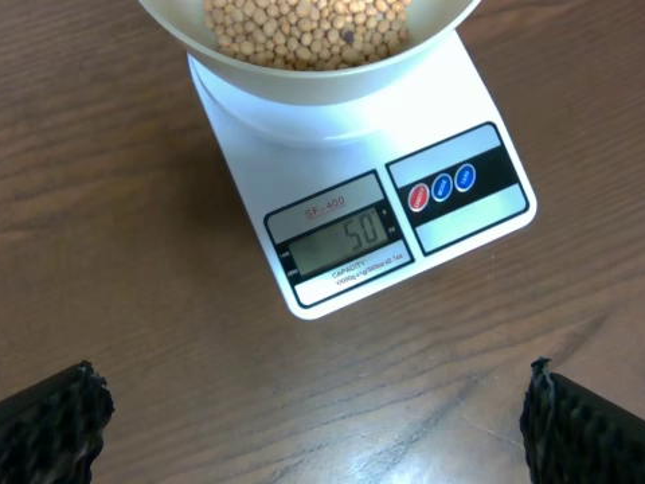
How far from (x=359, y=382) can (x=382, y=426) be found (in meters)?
0.03

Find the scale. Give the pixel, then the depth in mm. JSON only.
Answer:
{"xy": [359, 217], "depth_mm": 241}

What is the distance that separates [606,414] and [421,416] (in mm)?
187

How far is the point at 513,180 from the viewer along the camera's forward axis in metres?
0.24

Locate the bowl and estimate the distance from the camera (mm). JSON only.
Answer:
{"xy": [309, 61], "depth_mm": 222}

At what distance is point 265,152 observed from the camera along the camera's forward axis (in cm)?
24.0

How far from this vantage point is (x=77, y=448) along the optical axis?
0.09m

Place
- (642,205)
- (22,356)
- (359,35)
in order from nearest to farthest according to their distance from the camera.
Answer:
(359,35)
(22,356)
(642,205)

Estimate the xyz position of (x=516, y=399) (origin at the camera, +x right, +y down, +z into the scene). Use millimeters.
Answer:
(110, 90, 247)

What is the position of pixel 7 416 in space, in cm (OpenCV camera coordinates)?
(-5.1, 2.8, 7.0)

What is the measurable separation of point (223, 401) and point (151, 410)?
4.1 centimetres

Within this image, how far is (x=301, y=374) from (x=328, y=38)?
0.18m

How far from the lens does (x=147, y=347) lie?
0.25 metres

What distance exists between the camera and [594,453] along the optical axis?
0.07 meters

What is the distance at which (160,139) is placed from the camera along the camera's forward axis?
26.4 centimetres

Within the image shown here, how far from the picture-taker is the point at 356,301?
25.4 centimetres

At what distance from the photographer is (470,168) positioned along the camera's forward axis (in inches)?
9.65

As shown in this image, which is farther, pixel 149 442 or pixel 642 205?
pixel 642 205
